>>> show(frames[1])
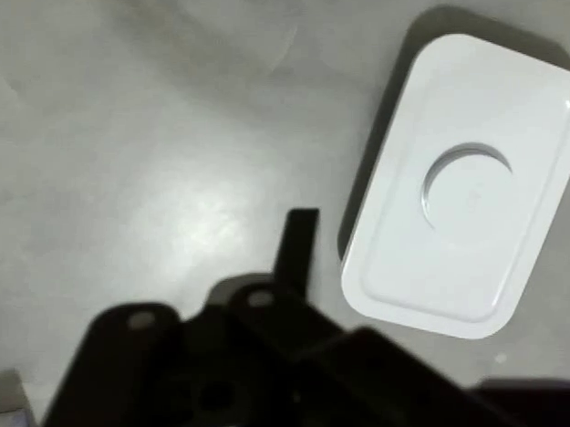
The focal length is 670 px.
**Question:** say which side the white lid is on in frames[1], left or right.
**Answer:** right

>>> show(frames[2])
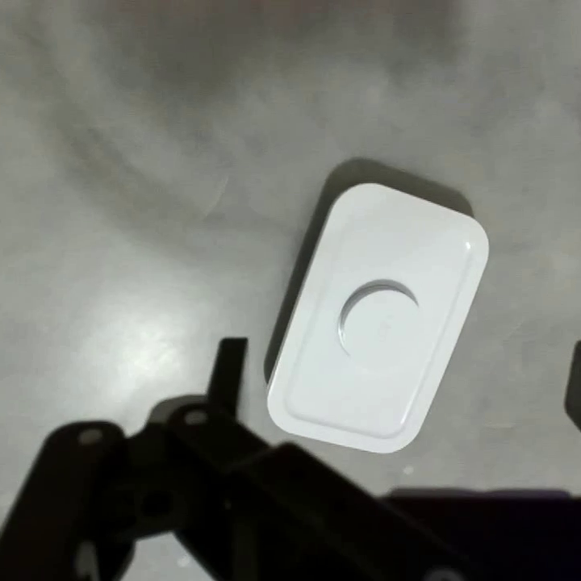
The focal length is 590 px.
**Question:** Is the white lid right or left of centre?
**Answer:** right

